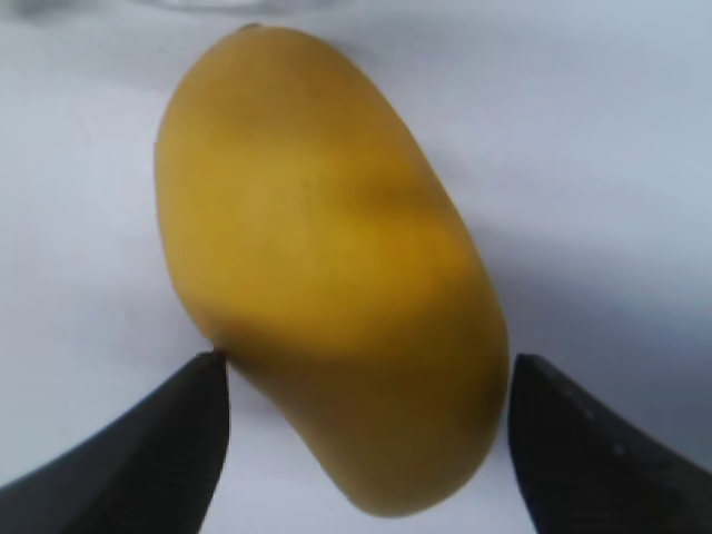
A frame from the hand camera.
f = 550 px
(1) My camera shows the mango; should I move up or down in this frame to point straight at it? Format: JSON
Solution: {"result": "up"}
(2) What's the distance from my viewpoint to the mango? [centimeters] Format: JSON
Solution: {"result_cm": 9.8}
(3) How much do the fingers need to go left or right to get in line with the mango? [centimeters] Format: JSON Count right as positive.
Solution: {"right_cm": -0.4}
